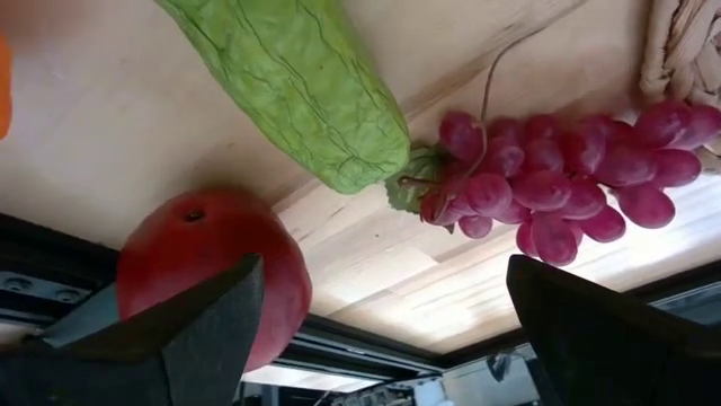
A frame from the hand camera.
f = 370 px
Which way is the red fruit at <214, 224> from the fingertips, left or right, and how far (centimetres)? 6.6 cm left
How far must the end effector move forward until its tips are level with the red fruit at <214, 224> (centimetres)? 3.4 cm
